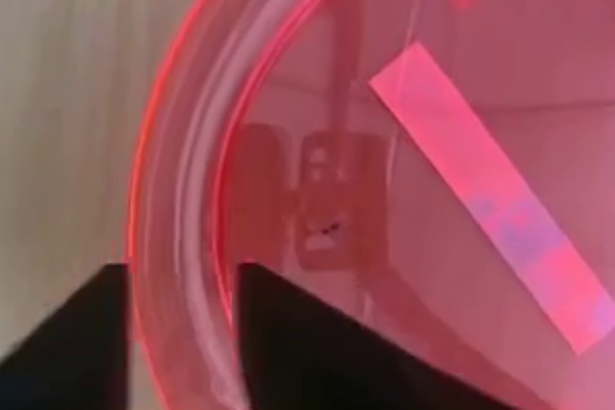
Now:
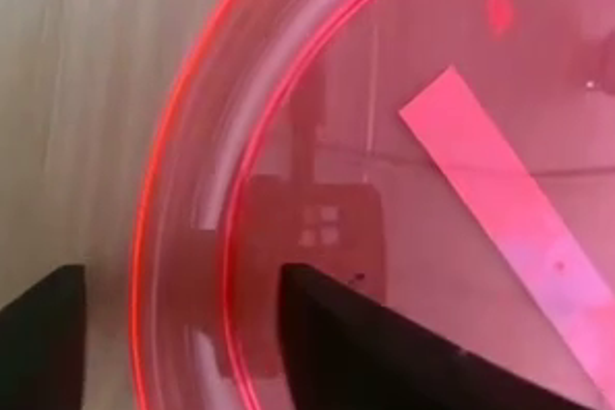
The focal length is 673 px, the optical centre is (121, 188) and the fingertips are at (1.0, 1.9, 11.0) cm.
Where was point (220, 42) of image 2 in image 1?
[206, 28]
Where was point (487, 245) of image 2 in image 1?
[451, 196]
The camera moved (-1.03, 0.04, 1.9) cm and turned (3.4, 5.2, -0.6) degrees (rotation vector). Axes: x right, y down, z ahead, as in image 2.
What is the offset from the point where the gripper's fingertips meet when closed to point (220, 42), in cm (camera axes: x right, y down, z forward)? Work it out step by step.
Same point in image 1: (206, 28)
Lens distortion: small
With the camera's turn undone = (206, 28) rotated by (-3.4, -5.2, 0.6) degrees = (145, 71)
Parallax in x = 145 - 220 = -75 px
Pixels from centre = 145 - 121 = 24 px
Depth = (focal length * move right - pixels from centre * move ahead) / parallax = (673 * (-1.03) - 24 * 1.9) / (-75) = (-693.19 - 45.6) / (-75) = -738.79 / (-75) = 9.9 cm
Right of the camera = (x - centre x) * depth / focal length = (220 - 121) * 9.9 / 673 = 1.5 cm
Down from the camera = (y - centre y) * depth / focal length = (42 - 188) * 9.9 / 673 = -2.1 cm
From the fingertips = (right, down, depth) - fingertips = (1.5, -2.1, 9.9) - (1.0, 1.9, 11.0) = (0.5, -4.0, -1.1) cm
Would closing now pinch that exact spot? no
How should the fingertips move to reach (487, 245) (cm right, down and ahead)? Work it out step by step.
Same point in image 1: (451, 196)
Lens distortion: small
With the camera's turn undone = (451, 196) rotated by (-3.4, -5.2, 0.6) degrees = (379, 238)
Parallax in x = 379 - 487 = -108 px
Pixels from centre = 379 - 121 = 258 px
Depth = (focal length * move right - pixels from centre * move ahead) / parallax = (673 * (-1.03) - 258 * 1.9) / (-108) = (-693.19 - 490.2) / (-108) = -1183.39 / (-108) = 11.0 cm
Right of the camera = (x - centre x) * depth / focal length = (487 - 121) * 11.0 / 673 = 6.0 cm
Down from the camera = (y - centre y) * depth / focal length = (245 - 188) * 11.0 / 673 = 0.9 cm
From the fingertips = (right, down, depth) - fingertips = (6.0, 0.9, 11.0) - (1.0, 1.9, 11.0) = (5.0, -1.0, 0.0) cm
Would closing now pinch that exact spot? maybe
